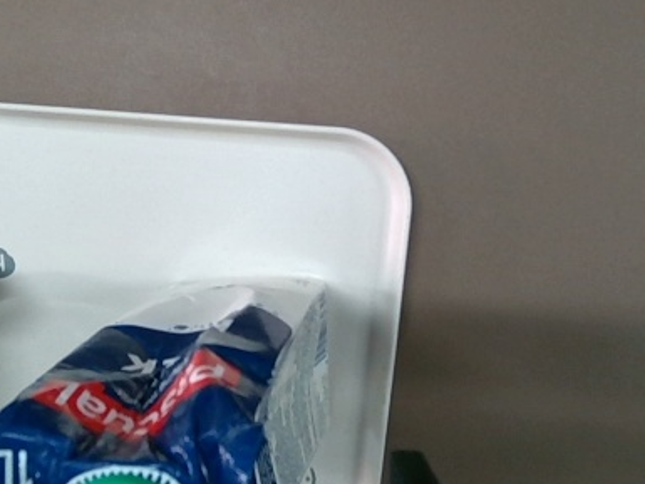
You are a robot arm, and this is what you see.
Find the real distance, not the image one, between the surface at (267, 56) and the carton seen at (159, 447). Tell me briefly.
That's roughly 0.211 m.
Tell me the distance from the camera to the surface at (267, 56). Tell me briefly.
It's roughly 0.299 m from the lens.
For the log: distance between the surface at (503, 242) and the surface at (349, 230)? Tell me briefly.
I'd say 0.069 m.
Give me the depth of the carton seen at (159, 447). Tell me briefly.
0.133 m.
